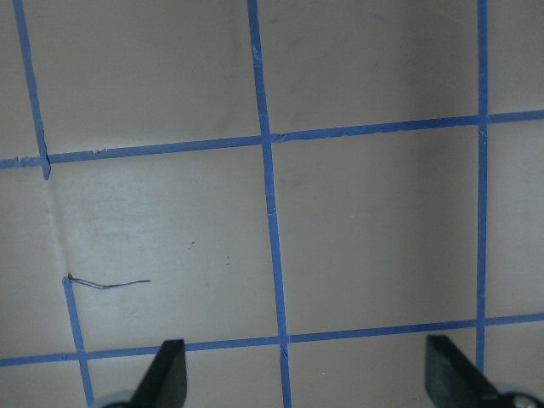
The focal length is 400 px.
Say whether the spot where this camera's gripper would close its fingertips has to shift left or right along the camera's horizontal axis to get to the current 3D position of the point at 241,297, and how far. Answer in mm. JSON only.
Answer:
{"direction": "left", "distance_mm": 50}

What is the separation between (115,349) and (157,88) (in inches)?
12.35

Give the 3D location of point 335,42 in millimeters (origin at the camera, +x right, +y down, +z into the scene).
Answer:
(65, -171, 416)

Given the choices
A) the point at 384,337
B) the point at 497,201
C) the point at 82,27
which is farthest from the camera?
the point at 384,337

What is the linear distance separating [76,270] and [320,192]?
0.977 ft

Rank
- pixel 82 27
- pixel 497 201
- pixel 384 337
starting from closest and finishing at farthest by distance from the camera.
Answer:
pixel 82 27
pixel 497 201
pixel 384 337

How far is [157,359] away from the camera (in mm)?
129

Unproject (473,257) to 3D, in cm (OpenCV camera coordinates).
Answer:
(23.2, 6.3, 46.1)

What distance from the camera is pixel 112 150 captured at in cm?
43.6

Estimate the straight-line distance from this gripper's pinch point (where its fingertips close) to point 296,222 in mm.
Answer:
294

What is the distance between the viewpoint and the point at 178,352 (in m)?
0.136

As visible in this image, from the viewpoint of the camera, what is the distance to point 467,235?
456mm

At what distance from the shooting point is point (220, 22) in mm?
412

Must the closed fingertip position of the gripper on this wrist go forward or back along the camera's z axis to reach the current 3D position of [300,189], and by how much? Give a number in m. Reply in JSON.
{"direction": "forward", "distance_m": 0.285}

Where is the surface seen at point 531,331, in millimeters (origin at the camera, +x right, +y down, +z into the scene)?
(314, 155, 478)

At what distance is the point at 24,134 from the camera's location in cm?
43.3

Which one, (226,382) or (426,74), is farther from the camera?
(226,382)

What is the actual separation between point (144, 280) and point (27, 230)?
0.475 ft

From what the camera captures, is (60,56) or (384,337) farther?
(384,337)

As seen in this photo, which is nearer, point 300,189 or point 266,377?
point 300,189

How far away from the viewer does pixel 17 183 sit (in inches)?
17.41

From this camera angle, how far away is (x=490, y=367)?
0.487m

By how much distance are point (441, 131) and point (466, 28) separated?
0.108 meters

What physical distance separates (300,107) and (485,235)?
259mm

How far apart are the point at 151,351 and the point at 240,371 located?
111 millimetres

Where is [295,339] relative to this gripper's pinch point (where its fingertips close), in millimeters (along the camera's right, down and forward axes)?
(14, 107, 319)

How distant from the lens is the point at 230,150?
1.432ft
